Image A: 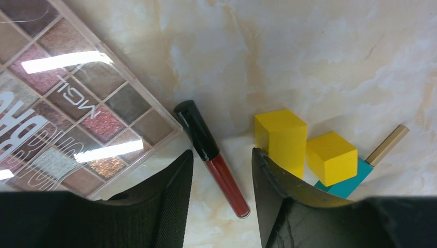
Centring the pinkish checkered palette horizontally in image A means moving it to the right.
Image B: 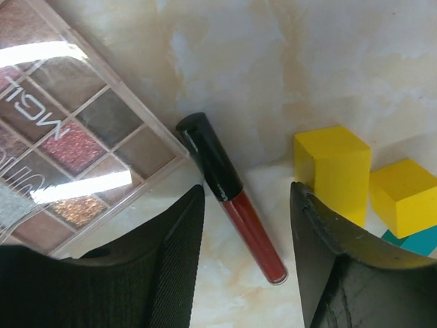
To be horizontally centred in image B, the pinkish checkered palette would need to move right.
